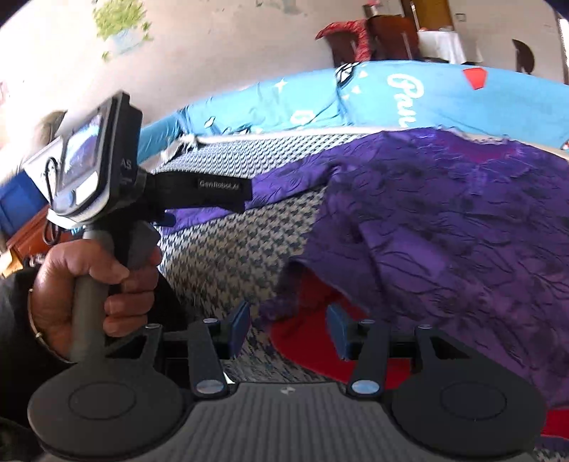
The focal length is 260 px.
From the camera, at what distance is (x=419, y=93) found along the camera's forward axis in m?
0.47

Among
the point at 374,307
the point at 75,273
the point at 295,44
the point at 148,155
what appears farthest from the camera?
the point at 295,44

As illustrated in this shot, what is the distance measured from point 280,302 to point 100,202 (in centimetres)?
18.0

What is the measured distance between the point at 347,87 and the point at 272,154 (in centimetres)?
25.8

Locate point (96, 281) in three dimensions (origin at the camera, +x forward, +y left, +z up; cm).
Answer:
(14.8, 13.1, -2.4)

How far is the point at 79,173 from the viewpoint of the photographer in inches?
4.95

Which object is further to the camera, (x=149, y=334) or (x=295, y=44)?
(x=295, y=44)

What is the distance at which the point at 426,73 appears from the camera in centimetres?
43.4

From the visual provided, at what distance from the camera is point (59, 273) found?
12.9 centimetres

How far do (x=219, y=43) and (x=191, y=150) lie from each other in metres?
0.97

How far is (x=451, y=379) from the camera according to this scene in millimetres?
52

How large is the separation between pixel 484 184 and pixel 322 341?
1.048 feet

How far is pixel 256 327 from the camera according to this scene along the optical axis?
0.24m

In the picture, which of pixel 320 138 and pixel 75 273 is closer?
pixel 75 273

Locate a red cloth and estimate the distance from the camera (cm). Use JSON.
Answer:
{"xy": [306, 331], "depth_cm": 22.5}

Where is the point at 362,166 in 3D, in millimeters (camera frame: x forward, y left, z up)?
(414, -125, 133)

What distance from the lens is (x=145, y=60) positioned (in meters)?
1.06

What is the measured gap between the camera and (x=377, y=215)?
1.044ft
